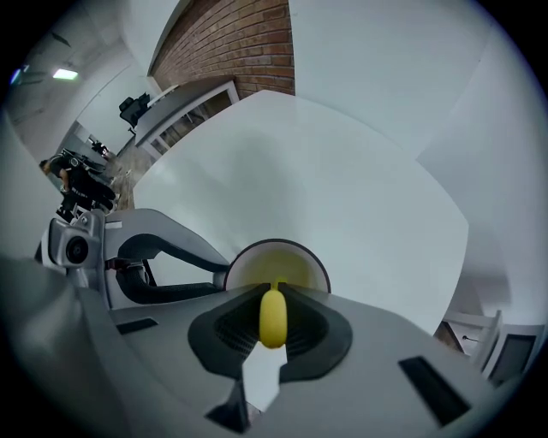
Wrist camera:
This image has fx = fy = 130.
The distance between the lens and the spot at pixel (247, 321) is 7.9 centimetres.
The Euclidean distance from the spot at pixel (223, 176) to the spot at pixel (247, 321) measures 24.3 centimetres.
The difference in camera distance, the spot at pixel (223, 176) minus the spot at pixel (328, 203), is 4.6 centimetres.
Measured in 3D, the distance from the spot at pixel (219, 228) to the spot at pixel (386, 248) is 26.7 centimetres.
In this image, the depth of the spot at pixel (190, 134) is roughly 32.2 centimetres.
The actual distance between the spot at pixel (312, 166) and the spot at pixel (328, 203) is close to 7.8 centimetres.
In the depth comparison of the spot at pixel (312, 166) and the spot at pixel (386, 248), the closer one is the spot at pixel (386, 248).
From the viewpoint of this photo, the spot at pixel (219, 228) is 20.7 centimetres away.
